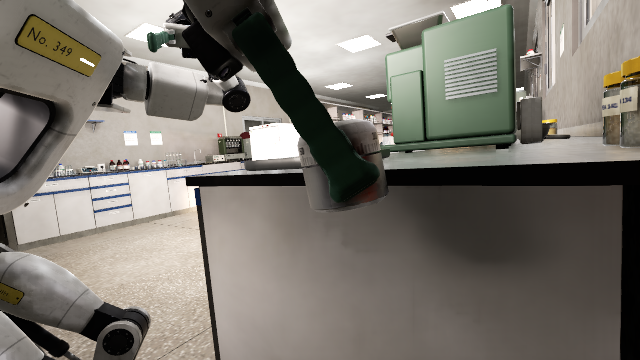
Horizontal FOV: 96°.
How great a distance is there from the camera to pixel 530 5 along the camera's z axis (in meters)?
4.436

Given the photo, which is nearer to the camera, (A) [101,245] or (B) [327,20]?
(A) [101,245]

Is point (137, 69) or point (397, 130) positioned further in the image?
point (137, 69)

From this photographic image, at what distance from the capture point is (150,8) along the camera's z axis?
3.681 m

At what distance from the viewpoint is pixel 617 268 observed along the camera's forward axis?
0.728 ft

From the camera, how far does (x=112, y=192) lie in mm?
4345

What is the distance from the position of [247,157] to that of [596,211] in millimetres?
7018

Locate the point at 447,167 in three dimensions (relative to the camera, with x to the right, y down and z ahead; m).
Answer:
(0.124, -0.012, 0.282)

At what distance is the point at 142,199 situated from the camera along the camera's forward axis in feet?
15.380

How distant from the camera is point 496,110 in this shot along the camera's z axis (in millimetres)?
606

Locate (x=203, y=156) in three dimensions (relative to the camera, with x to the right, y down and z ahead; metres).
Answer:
(-2.601, -0.525, 6.468)

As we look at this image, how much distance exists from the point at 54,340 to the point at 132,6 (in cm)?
421.0

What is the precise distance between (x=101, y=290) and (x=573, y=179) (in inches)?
112.01

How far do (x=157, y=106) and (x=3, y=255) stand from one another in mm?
531

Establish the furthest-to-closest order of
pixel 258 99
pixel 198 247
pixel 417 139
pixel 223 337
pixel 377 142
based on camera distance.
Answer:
pixel 258 99, pixel 198 247, pixel 417 139, pixel 223 337, pixel 377 142

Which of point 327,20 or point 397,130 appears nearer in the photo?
point 397,130

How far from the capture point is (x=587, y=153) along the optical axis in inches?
12.14

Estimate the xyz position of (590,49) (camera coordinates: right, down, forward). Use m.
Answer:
(1.068, -0.515, 1.143)

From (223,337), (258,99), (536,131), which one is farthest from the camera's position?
(258,99)

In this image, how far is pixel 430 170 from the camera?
0.291m

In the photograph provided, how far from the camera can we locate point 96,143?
4.839m

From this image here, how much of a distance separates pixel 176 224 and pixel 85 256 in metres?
1.335

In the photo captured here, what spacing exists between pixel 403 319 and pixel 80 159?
19.297ft
